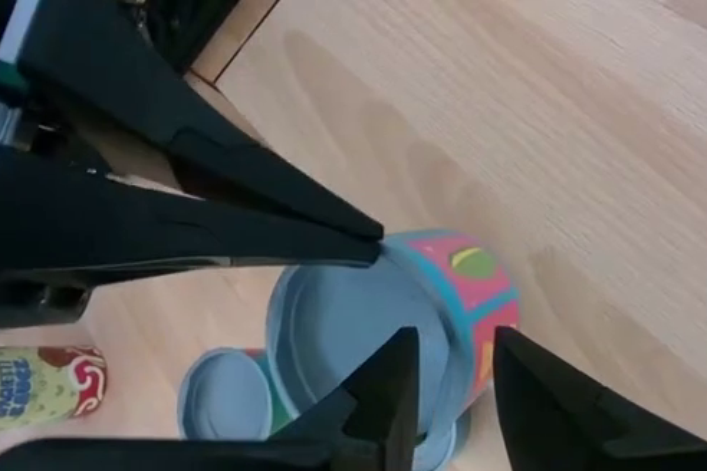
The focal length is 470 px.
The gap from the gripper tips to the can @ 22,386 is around 15 in.
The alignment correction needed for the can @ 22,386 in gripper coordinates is 12 in left and 6 in down.
